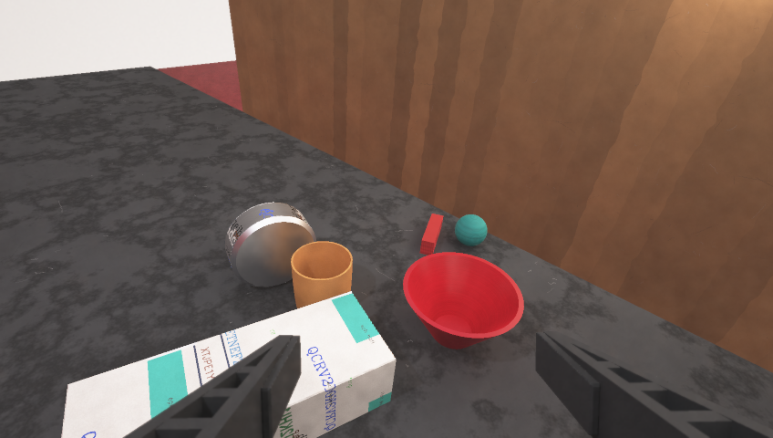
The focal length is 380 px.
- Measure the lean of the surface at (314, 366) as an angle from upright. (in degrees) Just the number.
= 90
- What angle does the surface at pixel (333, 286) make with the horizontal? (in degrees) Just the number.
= 89
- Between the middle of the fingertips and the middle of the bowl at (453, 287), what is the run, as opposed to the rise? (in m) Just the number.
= 0.187
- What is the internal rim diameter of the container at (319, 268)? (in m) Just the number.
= 0.054
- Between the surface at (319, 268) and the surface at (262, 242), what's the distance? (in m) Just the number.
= 0.068
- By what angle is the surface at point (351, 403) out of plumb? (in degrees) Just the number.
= 0
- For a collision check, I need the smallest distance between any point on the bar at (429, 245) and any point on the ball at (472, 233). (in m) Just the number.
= 0.018
